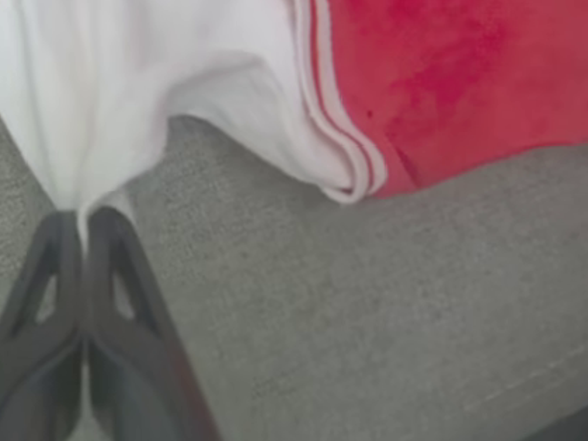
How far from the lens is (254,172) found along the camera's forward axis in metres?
0.16

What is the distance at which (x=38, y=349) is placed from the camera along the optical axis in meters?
0.07

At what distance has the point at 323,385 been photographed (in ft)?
0.55

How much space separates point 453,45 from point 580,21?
36mm

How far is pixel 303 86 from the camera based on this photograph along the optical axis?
0.15 metres

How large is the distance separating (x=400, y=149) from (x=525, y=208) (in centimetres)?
4.4

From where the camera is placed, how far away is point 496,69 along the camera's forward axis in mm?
168

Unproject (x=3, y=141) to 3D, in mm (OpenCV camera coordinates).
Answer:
(-62, -17, 139)

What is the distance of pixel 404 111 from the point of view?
16.3 cm

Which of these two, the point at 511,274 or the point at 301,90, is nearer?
the point at 301,90

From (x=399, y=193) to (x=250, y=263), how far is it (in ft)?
0.12

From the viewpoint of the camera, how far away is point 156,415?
68 mm

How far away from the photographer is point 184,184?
0.15 meters

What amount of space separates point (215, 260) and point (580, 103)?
9.0cm

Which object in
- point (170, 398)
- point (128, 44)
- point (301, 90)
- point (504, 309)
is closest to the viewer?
point (170, 398)

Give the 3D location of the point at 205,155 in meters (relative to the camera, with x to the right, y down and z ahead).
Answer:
(-0.020, -0.015, 0.157)

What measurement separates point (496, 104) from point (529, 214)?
0.120 ft

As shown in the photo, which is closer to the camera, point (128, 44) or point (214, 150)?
point (128, 44)

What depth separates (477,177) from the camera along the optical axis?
18.4 centimetres

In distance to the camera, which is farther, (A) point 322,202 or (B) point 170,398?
(A) point 322,202

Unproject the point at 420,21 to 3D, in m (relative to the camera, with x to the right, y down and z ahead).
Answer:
(0.028, -0.046, 0.168)

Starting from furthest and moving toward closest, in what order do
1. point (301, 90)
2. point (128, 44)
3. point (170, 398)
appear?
point (301, 90), point (128, 44), point (170, 398)
